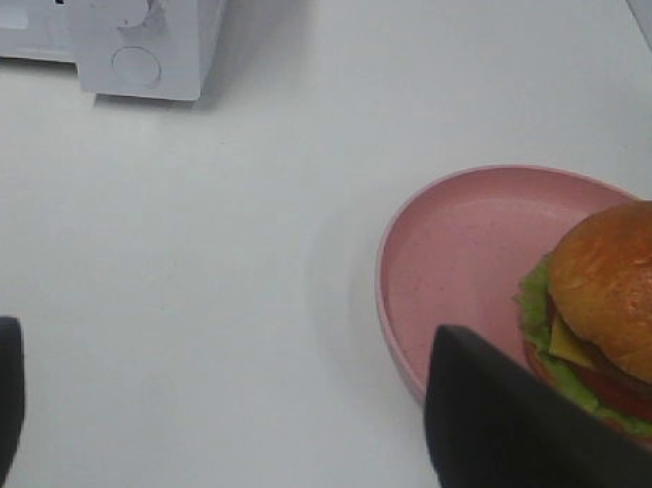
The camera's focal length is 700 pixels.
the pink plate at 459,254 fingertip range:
344 millimetres.
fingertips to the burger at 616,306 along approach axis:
163 millimetres.
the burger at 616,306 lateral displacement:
Right: 169 millimetres.
